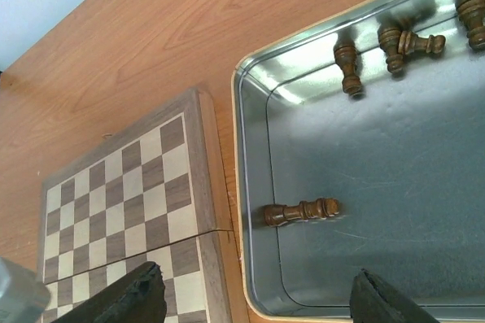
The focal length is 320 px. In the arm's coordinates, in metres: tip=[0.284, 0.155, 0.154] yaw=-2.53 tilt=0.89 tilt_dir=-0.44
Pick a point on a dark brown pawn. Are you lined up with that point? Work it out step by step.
Dark brown pawn: at (472, 10)
Where the gripper would land, going straight down: (375, 265)
Error right in the picture ~ 0.079 m
Error up in the picture ~ 0.154 m
Picture right, in the arm's axes = (cos(yaw), sin(yaw)) = (cos(-2.53), sin(-2.53)) = (-0.819, -0.574)
Picture up, in the arm's axes = (-sin(yaw), cos(yaw)) = (0.574, -0.819)
Move = error right * picture right + error up * picture up = 0.079 * (-0.819, -0.574) + 0.154 * (0.574, -0.819) = (0.024, -0.171) m
Target = tip + move = (0.284, 0.155) + (0.024, -0.171) = (0.308, -0.016) m
Distance to move = sqrt(0.024**2 + (-0.171)**2) = 0.173 m
Lined up (within 0.02 m)? 0.173 >= 0.02, so no
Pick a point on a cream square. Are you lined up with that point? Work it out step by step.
Cream square: at (188, 284)
Where the gripper would land, going straight down: (375, 265)
Error right in the picture ~ -0.145 m
Error up in the picture ~ -0.015 m
Picture right, in the arm's axes = (cos(yaw), sin(yaw)) = (cos(-2.53), sin(-2.53)) = (-0.819, -0.574)
Picture up, in the arm's axes = (-sin(yaw), cos(yaw)) = (0.574, -0.819)
Move = error right * picture right + error up * picture up = -0.145 * (-0.819, -0.574) + (-0.015) * (0.574, -0.819) = (0.110, 0.096) m
Target = tip + move = (0.284, 0.155) + (0.110, 0.096) = (0.394, 0.251) m
Distance to move = sqrt(0.110**2 + 0.096**2) = 0.146 m
Lined up (within 0.02 m)? 0.146 >= 0.02, so no
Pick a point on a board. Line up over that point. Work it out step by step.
Board: at (143, 198)
Where the gripper would land, going straight down: (375, 265)
Error right in the picture ~ -0.208 m
Error up in the picture ~ 0.063 m
Picture right, in the arm's axes = (cos(yaw), sin(yaw)) = (cos(-2.53), sin(-2.53)) = (-0.819, -0.574)
Picture up, in the arm's axes = (-sin(yaw), cos(yaw)) = (0.574, -0.819)
Move = error right * picture right + error up * picture up = -0.208 * (-0.819, -0.574) + 0.063 * (0.574, -0.819) = (0.207, 0.068) m
Target = tip + move = (0.284, 0.155) + (0.207, 0.068) = (0.491, 0.223) m
Distance to move = sqrt(0.207**2 + 0.068**2) = 0.218 m
Lined up already (within 0.02 m)? 0.218 >= 0.02, so no
